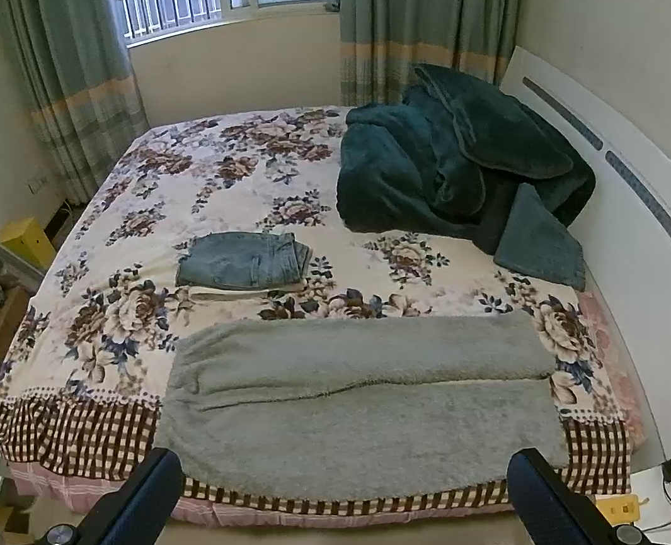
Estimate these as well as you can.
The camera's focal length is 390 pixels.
Question: Give the depth of the dark teal blanket at (461, 177) relative to the camera.
[a] 469 millimetres
[b] 4698 millimetres
[c] 2179 millimetres
[d] 1011 millimetres
Answer: d

Question: Give the depth of the spot at pixel (326, 508) relative to the camera.
[a] 631 millimetres
[b] 1820 millimetres
[c] 1072 millimetres
Answer: a

Question: Give the depth of the floral bed at (108, 315) relative to the camera.
[a] 932 millimetres
[b] 1625 millimetres
Answer: a

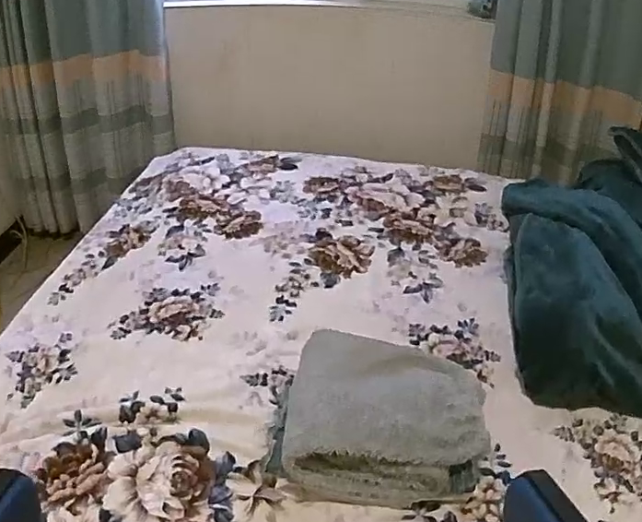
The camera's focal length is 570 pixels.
Question: Give the depth of the spot at pixel (464, 147) relative to the camera.
[a] 1893 millimetres
[b] 3833 millimetres
Answer: a

Question: Give the depth of the spot at pixel (82, 213) relative to the camera.
[a] 2146 millimetres
[b] 1035 millimetres
Answer: a

Question: Give the depth of the spot at pixel (52, 170) relative to the camera.
[a] 1032 millimetres
[b] 2080 millimetres
Answer: b

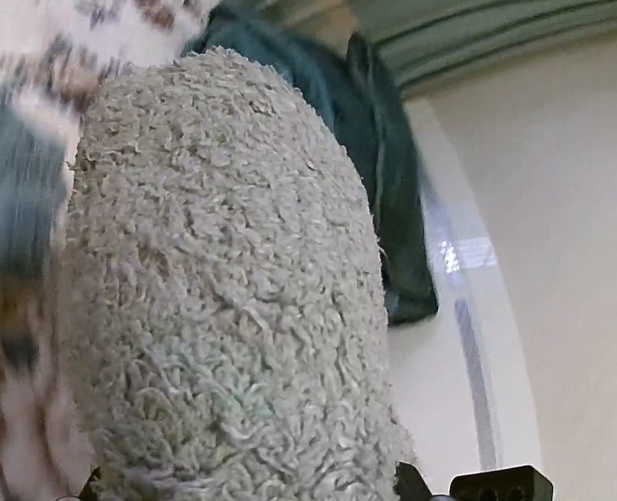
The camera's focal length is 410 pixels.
Question: Give the depth of the spot at pixel (374, 158) relative to the camera.
[a] 247 millimetres
[b] 1488 millimetres
[c] 817 millimetres
[d] 449 millimetres
Answer: c

Question: Give the depth of the pants at (400, 210) relative to the camera.
[a] 251 millimetres
[b] 837 millimetres
[c] 458 millimetres
Answer: b

Question: Give the depth of the spot at pixel (151, 1) relative to the camera.
[a] 1514 millimetres
[b] 734 millimetres
Answer: b

